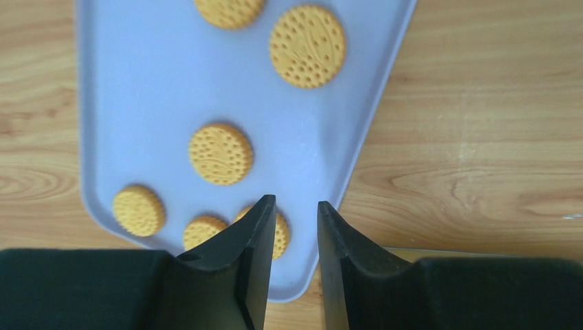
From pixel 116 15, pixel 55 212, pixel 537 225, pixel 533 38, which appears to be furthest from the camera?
pixel 55 212

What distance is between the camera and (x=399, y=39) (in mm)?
171

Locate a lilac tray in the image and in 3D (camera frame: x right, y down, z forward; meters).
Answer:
(137,82), at (-0.123, -0.066, 0.228)

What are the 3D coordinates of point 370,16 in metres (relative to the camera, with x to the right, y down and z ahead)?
(0.043, -0.089, 0.172)

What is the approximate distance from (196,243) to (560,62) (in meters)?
0.28

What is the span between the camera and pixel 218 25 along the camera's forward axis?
0.19m

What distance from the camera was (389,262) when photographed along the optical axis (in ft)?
0.24

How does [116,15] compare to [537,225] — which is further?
[116,15]

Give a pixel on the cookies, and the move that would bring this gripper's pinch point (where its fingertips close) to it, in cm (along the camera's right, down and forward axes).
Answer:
[220,154], offset (-5.7, -2.9, 7.4)

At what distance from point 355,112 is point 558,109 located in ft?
0.37

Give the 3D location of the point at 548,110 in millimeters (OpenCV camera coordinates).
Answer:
(144, -33, 168)

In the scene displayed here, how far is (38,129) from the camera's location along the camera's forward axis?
0.28m

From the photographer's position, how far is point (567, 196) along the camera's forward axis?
18.0 cm

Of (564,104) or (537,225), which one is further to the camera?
(537,225)

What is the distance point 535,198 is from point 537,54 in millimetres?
87

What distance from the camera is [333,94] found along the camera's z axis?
0.632 ft

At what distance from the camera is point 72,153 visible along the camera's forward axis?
0.902 feet

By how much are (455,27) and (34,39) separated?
319 millimetres

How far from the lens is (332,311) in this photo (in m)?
0.08
